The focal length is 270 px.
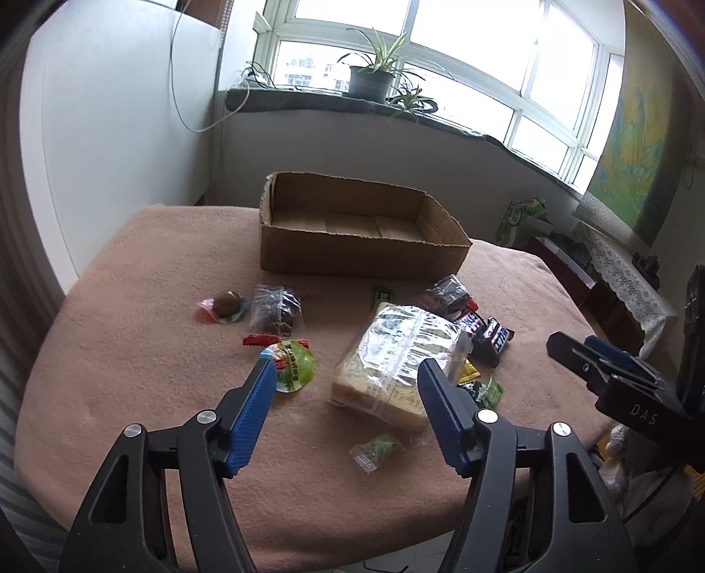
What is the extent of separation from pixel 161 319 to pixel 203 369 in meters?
0.076

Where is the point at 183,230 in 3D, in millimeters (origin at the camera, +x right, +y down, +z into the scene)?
(-235, -91, 330)

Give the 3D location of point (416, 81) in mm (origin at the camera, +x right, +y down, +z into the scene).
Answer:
(391, -1219, 1167)

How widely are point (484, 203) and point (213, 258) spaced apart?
38.31 inches

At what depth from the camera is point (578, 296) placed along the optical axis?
690mm

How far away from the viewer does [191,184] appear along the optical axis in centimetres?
60.0

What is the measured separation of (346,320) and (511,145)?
6.343ft

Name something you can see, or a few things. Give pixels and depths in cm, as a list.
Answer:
- small green-wrapped candy (377,448): 16.8 cm
- wrapped brown sweet (225,305): 23.8 cm
- red wrapper (260,340): 21.7 cm
- bagged bread loaf (403,353): 20.2 cm
- round green-lidded jelly cup (293,366): 20.1 cm

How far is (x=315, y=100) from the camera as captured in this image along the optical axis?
2.052 ft

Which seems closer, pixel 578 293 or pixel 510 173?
pixel 578 293

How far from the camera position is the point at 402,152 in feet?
2.501

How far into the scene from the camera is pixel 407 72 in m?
0.592

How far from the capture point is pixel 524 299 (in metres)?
0.375

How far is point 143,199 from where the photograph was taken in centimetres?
37.8

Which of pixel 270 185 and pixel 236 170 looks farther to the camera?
pixel 236 170

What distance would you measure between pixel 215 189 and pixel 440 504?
94.0cm

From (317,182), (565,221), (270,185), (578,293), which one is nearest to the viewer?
(270,185)

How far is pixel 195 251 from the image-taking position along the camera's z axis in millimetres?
302
